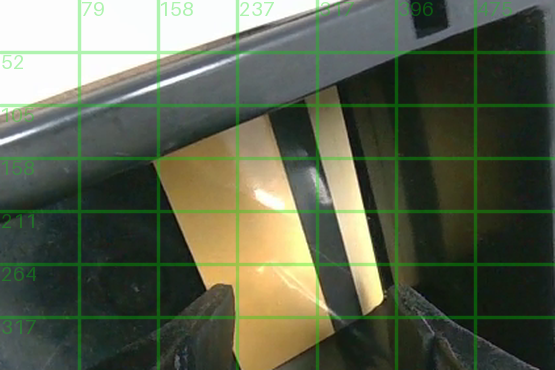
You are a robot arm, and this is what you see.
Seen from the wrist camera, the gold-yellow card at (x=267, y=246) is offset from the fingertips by 0.014m left.
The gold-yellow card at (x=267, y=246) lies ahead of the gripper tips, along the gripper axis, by 0.019m.
